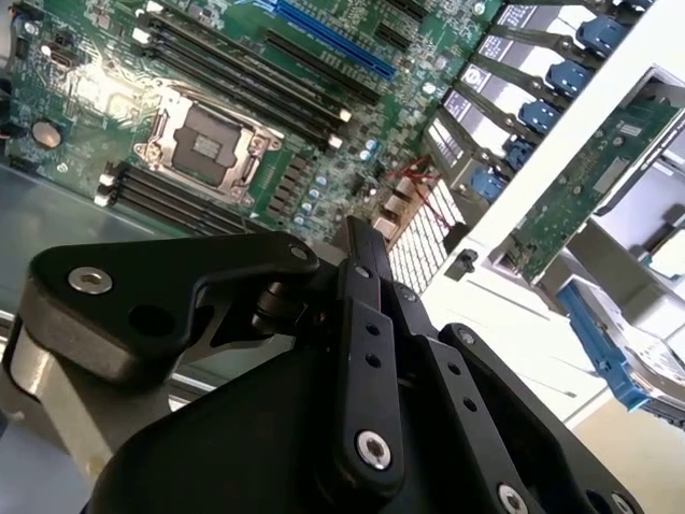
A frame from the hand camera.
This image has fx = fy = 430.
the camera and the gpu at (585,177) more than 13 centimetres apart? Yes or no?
yes
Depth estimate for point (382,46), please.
29.6 centimetres
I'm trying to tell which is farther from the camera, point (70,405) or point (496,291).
point (496,291)
